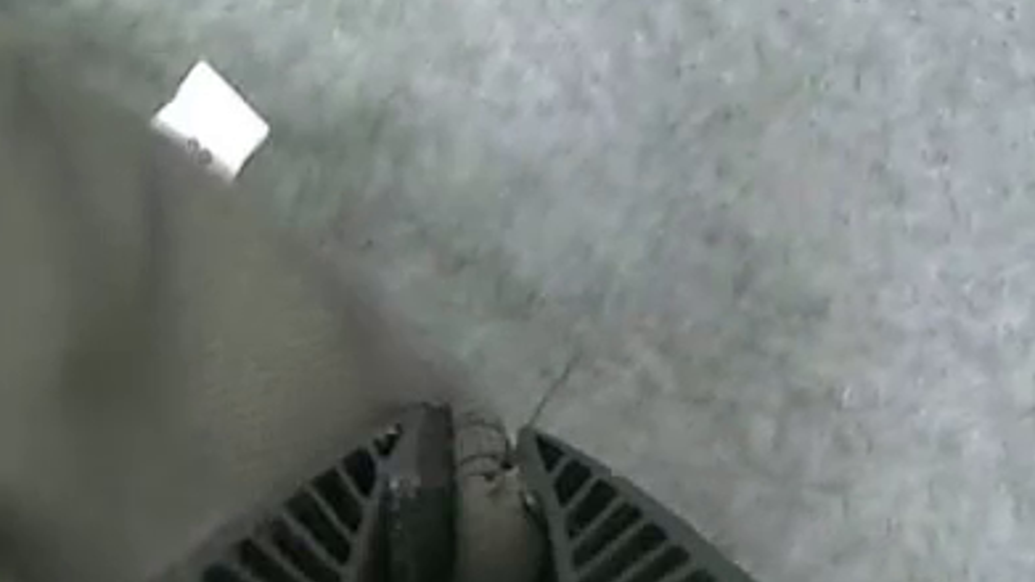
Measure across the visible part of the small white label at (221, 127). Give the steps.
Physical size ≈ 1.9 cm
Endpoints: (175, 91), (254, 153)
Apparent size = √((254 − 175)² + (153 − 91)²) = 100 px
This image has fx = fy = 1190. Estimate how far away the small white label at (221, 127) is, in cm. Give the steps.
Distance from the camera = focal length × physical size ÷ apparent size = 1190 × 1.9 ÷ 100 = 22.6 cm
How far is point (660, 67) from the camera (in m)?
0.273
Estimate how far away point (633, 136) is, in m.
0.267
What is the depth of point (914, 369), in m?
0.284
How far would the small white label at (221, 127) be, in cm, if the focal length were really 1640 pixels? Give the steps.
Distance from the camera = focal length × physical size ÷ apparent size = 1640 × 1.9 ÷ 100 = 31.2 cm
